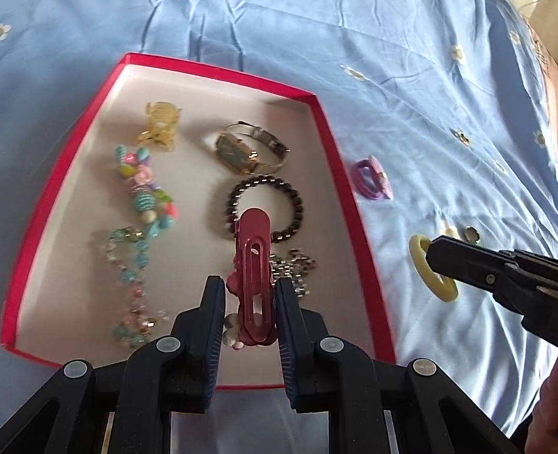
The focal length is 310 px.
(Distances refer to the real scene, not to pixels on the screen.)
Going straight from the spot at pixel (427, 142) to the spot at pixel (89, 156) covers 39.9 cm.
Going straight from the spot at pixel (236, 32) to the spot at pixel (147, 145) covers 29.9 cm.
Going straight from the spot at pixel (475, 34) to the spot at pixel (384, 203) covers 66.6 cm.
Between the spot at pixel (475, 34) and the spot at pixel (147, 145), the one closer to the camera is the spot at pixel (147, 145).
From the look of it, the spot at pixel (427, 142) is 38.0 cm from the camera.
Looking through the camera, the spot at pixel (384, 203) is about 28.8 cm away.
